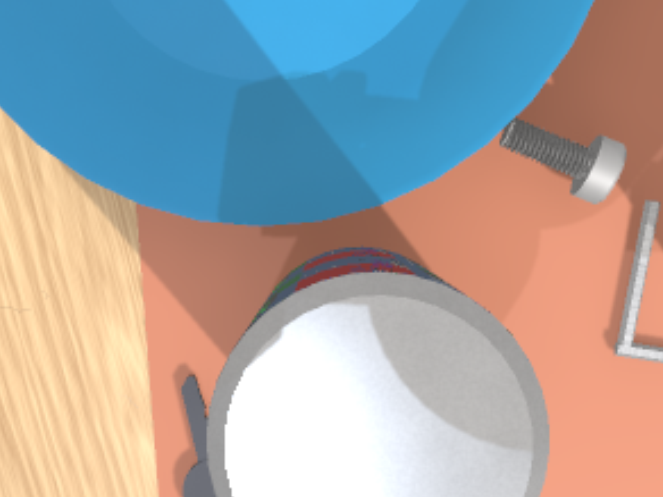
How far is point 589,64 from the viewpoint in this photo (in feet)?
0.99

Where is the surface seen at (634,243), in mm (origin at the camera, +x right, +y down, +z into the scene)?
(92, -1, 304)

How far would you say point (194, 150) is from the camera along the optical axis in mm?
288

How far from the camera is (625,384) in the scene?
12.03 inches

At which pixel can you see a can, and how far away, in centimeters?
(375, 432), 18.3 centimeters

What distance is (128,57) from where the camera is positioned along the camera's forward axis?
0.964ft

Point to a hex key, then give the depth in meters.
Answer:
(636, 293), 0.300 meters

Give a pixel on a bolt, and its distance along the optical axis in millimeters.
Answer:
(571, 157), 289 millimeters

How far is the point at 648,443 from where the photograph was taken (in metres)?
0.31

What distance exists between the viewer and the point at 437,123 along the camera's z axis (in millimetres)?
285

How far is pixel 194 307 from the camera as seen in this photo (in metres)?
0.30

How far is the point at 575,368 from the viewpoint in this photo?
305 mm
